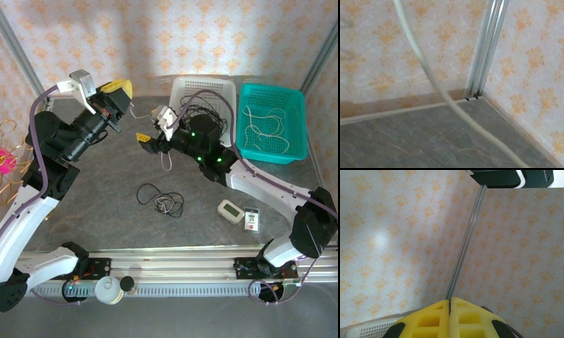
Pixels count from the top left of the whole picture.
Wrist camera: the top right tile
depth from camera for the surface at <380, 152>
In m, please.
0.572 m.

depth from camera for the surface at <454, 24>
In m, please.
0.731 m.

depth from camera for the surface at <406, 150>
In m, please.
0.588 m.

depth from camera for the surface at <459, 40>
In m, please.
0.764 m.

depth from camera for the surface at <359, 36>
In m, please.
0.634 m.

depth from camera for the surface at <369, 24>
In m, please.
0.630 m.

